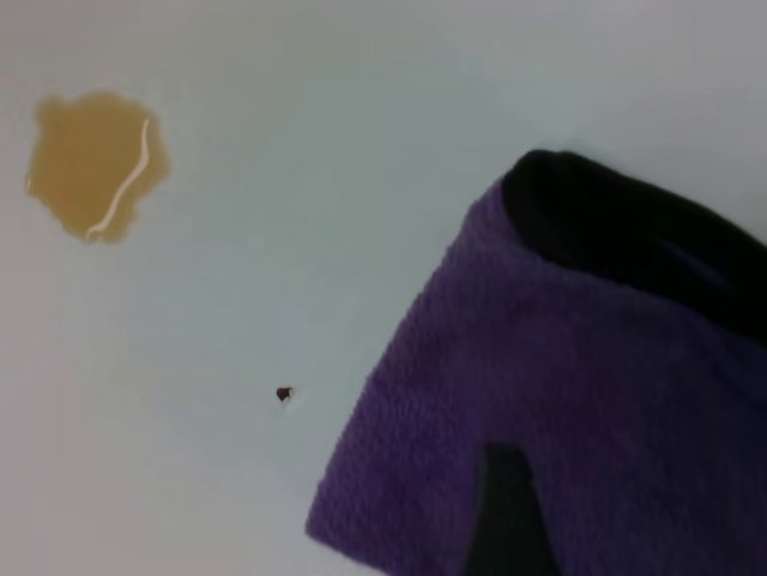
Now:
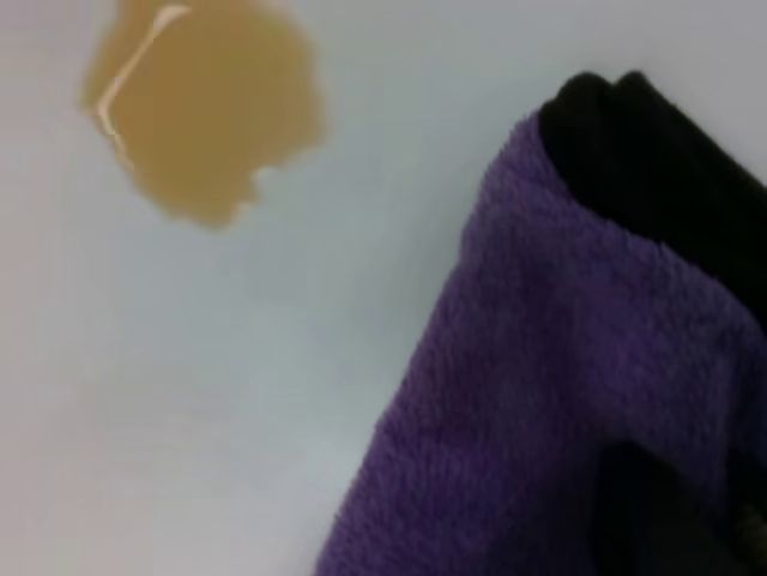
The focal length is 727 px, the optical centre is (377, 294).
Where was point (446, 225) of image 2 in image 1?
[252, 196]
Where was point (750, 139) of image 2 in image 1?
[429, 85]
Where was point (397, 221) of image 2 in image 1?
[221, 202]
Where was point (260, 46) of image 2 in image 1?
[113, 117]
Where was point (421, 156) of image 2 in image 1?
[226, 157]
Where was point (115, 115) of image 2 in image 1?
[38, 186]
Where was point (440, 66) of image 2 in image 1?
[224, 96]
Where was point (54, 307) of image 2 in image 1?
[29, 316]
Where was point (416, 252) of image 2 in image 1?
[238, 219]
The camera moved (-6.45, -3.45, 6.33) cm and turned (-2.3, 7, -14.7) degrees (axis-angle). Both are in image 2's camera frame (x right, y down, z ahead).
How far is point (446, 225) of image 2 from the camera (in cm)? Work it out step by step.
Match in image 1: (252, 196)
Lens distortion: small
Without the rotation = (252, 196) rotated by (2.3, -7, 14.7) degrees = (192, 122)
Disparity in x = 192 - 446 = -254 px
Pixels from centre = 192 - 377 = -185 px
Depth = (focal length * move right - pixels from centre * move ahead) / disparity = (727 * (-6.45) - (-185) * 6.33) / (-254) = (-4689.15 - (-1171.05)) / (-254) = -3518.1 / (-254) = 13.9 cm
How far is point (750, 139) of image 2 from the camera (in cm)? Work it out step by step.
Match in image 1: (429, 85)
Lens distortion: small
Without the rotation = (429, 85) rotated by (2.3, -7, 14.7) degrees = (397, 64)
Disparity in x = 397 - 750 = -353 px
Pixels from centre = 397 - 377 = 20 px
Depth = (focal length * move right - pixels from centre * move ahead) / disparity = (727 * (-6.45) - 20 * 6.33) / (-353) = (-4689.15 - 126.6) / (-353) = -4815.75 / (-353) = 13.6 cm
